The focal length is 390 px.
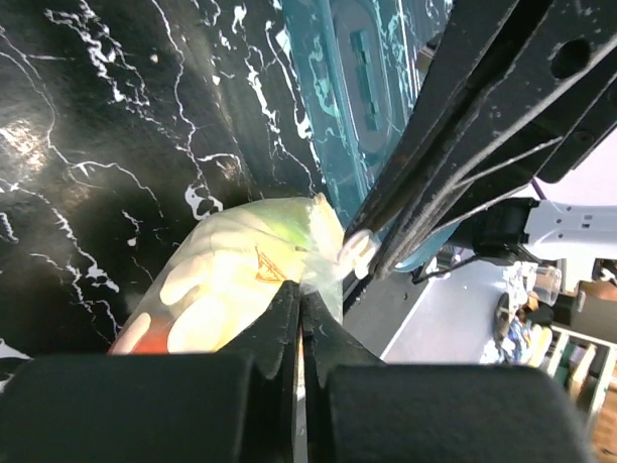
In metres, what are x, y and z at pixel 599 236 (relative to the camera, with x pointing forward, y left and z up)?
(0.422, -0.316, -0.006)

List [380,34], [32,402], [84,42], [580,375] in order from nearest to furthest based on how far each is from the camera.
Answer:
[32,402], [84,42], [380,34], [580,375]

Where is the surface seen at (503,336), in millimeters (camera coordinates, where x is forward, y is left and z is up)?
(967, -486, -261)

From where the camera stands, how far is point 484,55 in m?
0.110

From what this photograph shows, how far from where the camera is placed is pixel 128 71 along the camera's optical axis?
0.255 meters

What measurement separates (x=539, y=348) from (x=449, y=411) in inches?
162.39

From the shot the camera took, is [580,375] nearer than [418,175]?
No

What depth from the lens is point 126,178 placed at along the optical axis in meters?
0.264

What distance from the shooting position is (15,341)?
0.233 meters

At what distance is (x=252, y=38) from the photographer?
31.8cm

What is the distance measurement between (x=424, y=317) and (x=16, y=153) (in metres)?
0.579

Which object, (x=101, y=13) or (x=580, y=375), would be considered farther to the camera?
(x=580, y=375)

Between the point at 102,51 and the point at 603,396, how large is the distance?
436.2 centimetres

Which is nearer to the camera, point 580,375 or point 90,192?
point 90,192

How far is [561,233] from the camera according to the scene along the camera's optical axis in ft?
1.495

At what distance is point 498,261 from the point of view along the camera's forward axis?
53.1cm

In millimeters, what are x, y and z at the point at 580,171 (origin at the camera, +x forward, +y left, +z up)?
(746, -519, 114)

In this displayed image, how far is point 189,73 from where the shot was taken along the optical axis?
0.284 metres

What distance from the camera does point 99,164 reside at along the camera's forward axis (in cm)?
25.1

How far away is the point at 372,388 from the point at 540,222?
20.76 inches

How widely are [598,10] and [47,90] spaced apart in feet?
0.842

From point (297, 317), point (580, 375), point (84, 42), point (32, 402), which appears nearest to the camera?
point (32, 402)

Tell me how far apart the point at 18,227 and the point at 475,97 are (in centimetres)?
24.6
